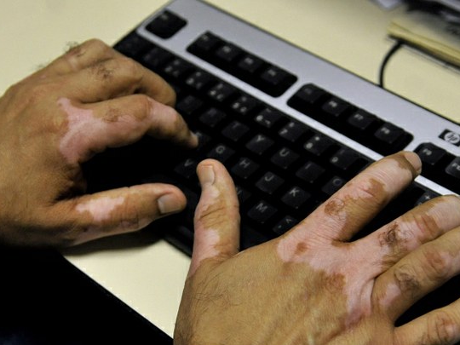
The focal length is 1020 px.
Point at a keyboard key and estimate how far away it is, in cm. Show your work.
Position in the image: (166, 25)
Edge pixels: (146, 29), (185, 20)
Apparent span = √((185 − 146)² + (29 − 20)²) = 40 px
True span ≈ 2.4 cm
Depth = focal length × true span ÷ apparent span = 1020 × 2.4 ÷ 40 = 61.2 cm
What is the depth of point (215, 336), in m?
0.515
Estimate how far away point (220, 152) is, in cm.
56.5
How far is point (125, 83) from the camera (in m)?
0.588
